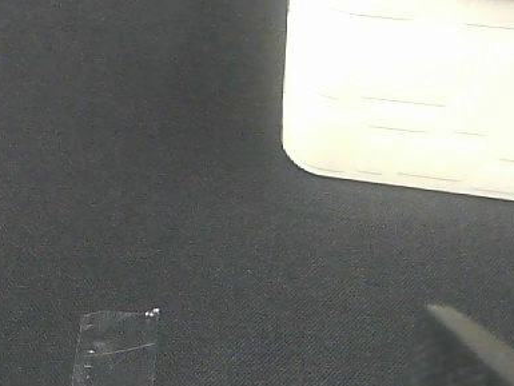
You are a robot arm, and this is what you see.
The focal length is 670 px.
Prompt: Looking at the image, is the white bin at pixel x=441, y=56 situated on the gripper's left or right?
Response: Right

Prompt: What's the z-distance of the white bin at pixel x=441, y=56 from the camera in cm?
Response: 34.2 centimetres

